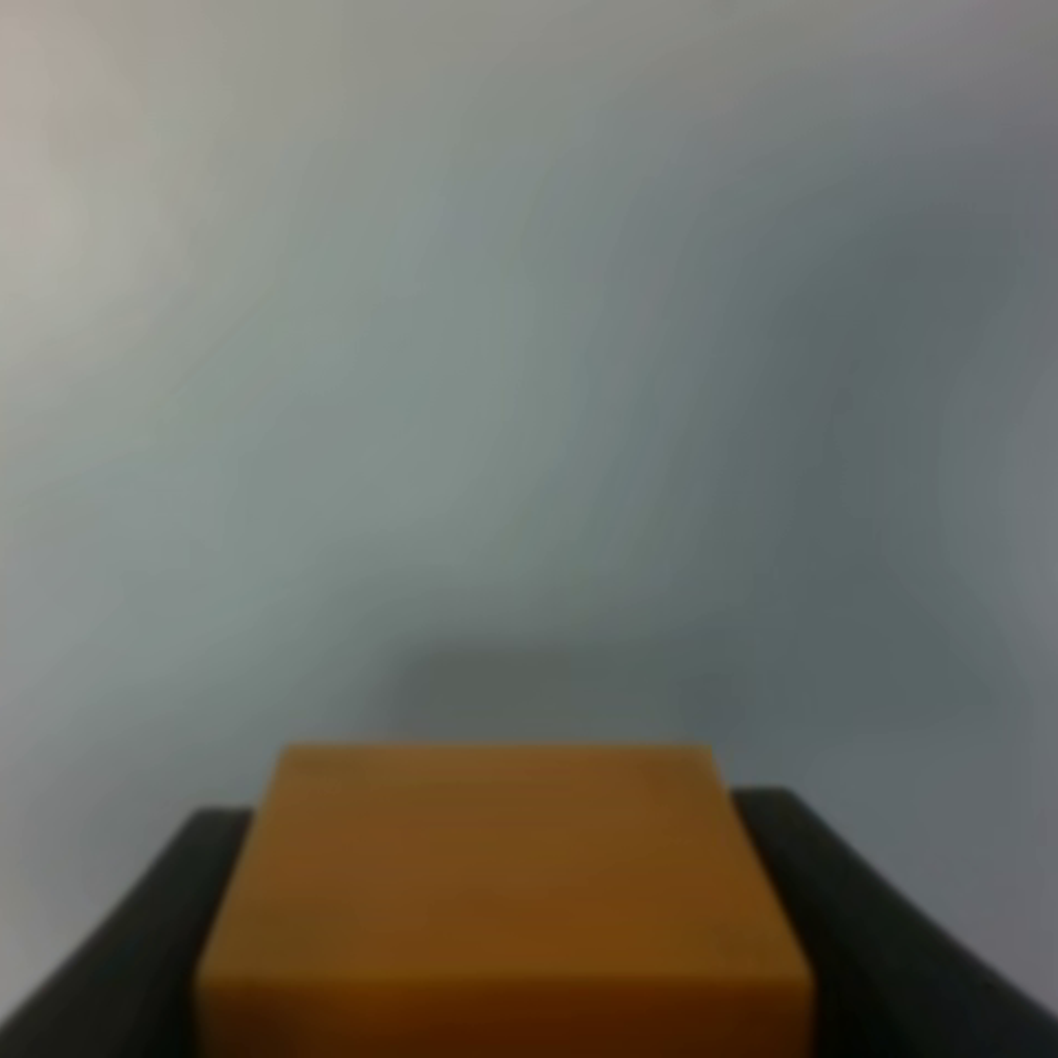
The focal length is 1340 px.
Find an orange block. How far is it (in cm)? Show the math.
Position in the image: (437, 902)
Endpoints: (225, 901), (776, 901)
Span in the image = 776 − 225 = 551 px
Physical span ≈ 4.5 cm
Depth = focal length × physical span / span in the image = 1340 × 4.5 / 551 = 10.9 cm
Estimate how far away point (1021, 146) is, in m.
0.153
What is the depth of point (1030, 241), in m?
0.156
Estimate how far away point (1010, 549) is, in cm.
16.5
